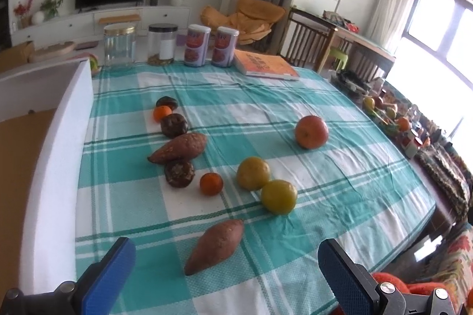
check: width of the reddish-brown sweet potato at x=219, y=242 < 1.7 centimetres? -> no
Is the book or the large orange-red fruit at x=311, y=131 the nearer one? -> The large orange-red fruit is closer to the camera.
